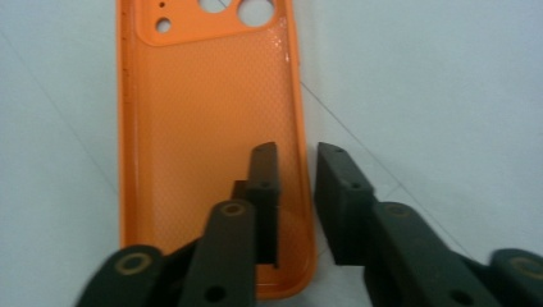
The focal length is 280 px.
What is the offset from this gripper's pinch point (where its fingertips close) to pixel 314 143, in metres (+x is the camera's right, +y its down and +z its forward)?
(0.009, -0.010, 0.002)

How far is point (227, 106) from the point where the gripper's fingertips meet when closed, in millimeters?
39

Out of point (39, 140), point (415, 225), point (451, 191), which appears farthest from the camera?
point (39, 140)

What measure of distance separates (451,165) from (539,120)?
3.6 centimetres

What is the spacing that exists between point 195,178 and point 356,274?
74 mm

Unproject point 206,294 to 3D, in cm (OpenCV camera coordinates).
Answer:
(-1.1, 2.4, 4.6)

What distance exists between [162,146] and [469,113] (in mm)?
126

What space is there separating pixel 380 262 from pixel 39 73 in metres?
0.170

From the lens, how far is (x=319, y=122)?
0.115 meters

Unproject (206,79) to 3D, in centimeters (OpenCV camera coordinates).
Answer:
(-2.8, -3.2, 12.2)

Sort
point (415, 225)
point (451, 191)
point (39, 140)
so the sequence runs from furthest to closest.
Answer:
point (39, 140) > point (451, 191) > point (415, 225)

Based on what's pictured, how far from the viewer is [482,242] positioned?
10.1 centimetres

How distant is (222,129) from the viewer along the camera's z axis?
119 mm

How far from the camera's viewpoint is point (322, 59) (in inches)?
4.67

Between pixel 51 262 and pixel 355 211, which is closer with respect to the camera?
pixel 355 211

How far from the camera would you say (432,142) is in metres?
0.108

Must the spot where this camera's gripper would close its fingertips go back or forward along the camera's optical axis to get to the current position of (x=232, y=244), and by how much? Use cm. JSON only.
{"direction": "back", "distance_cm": 5.5}

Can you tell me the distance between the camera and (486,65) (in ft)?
0.360

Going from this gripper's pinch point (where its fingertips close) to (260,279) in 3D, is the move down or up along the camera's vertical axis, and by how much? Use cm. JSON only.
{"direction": "down", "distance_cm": 3.6}

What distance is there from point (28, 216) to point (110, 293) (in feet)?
0.377

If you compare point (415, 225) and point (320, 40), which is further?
point (320, 40)

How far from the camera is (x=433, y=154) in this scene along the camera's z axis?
10.8cm

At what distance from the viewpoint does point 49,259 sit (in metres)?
0.123

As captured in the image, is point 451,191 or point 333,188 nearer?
point 333,188

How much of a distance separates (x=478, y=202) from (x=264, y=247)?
85mm

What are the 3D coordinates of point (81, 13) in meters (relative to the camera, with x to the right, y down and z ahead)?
(-0.095, -0.070, 0.138)

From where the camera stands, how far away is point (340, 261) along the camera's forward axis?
7.4cm
